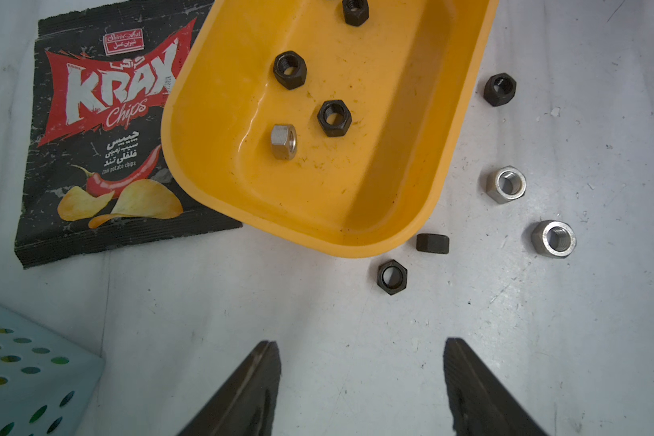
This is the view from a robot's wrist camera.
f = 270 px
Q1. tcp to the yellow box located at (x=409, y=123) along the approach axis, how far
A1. 15.0 cm along the approach axis.

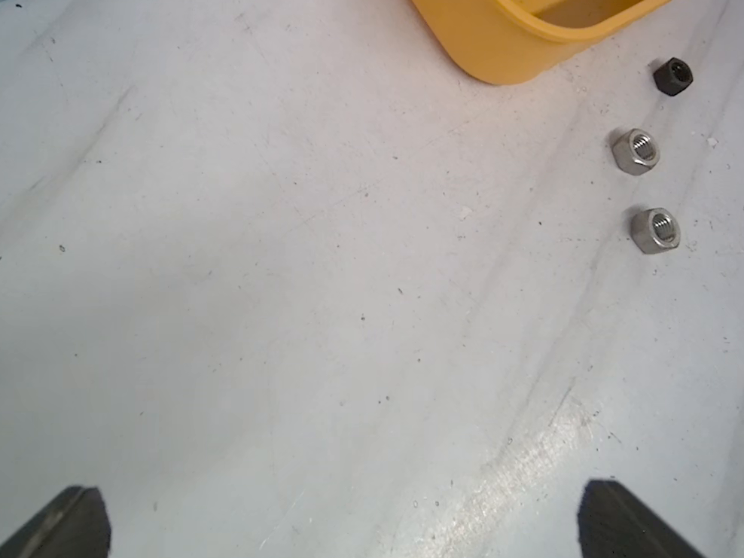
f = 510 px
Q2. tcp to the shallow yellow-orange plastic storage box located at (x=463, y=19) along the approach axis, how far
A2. 22.5 cm along the approach axis.

